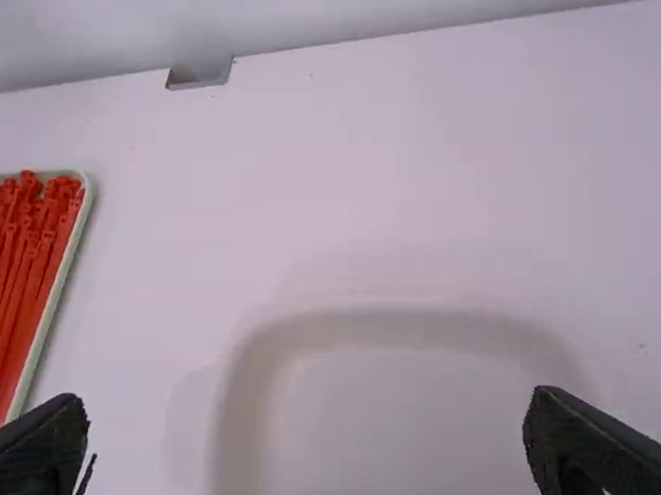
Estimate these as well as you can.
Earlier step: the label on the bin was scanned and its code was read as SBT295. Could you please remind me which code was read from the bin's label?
SBT295
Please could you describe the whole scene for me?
The view is of a plain white surface, with a light-coloured container of red cable ties at the left and a small metal piece near the back edge. A blurry, whitish shape with rounded corners sits between the two black gripper fingers at the bottom of the picture.
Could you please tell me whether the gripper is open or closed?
The gripper is open, with its two black fingers spread apart.
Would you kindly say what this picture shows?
It shows a white work surface with a pale container of red cable ties on the left, a blurry white rounded shape in front, and two black gripper fingers at the bottom edges.
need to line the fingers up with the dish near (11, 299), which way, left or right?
left
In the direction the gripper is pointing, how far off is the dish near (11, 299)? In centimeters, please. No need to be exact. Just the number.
23
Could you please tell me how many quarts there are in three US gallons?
12 quarts
